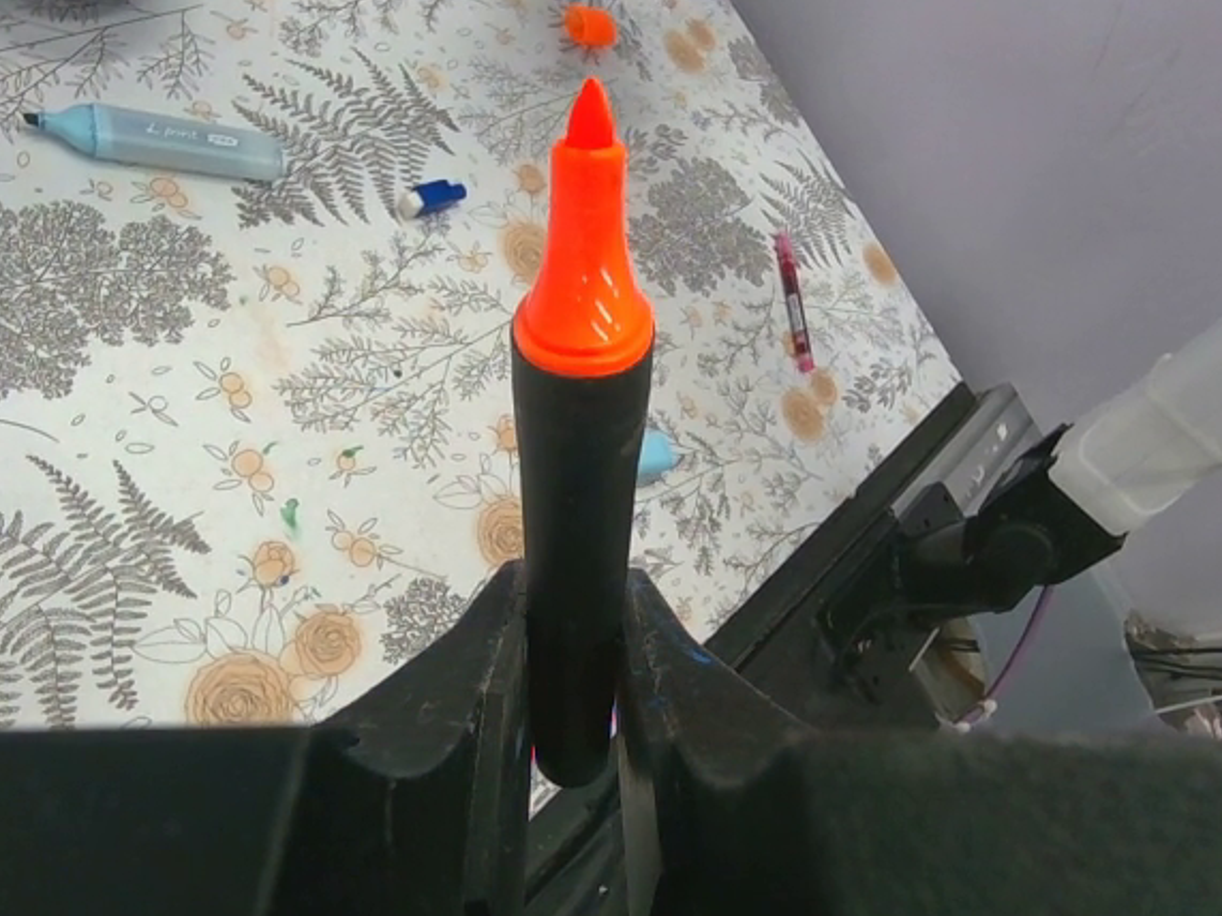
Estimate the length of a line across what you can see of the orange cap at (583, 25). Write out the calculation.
Actual span ≈ 4.0 cm
Edge pixels: (563, 21), (618, 32)
Span in the image = √((618 − 563)² + (32 − 21)²) = 56 px
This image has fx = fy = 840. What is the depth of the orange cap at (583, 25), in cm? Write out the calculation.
Depth = focal length × actual span / span in the image = 840 × 4.0 / 56 = 60.0 cm
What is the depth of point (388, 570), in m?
0.37
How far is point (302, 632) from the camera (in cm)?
34.1
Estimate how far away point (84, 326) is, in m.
0.33
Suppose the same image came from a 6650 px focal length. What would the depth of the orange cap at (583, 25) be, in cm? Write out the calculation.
Depth = focal length × actual span / span in the image = 6650 × 4.0 / 56 = 475.0 cm
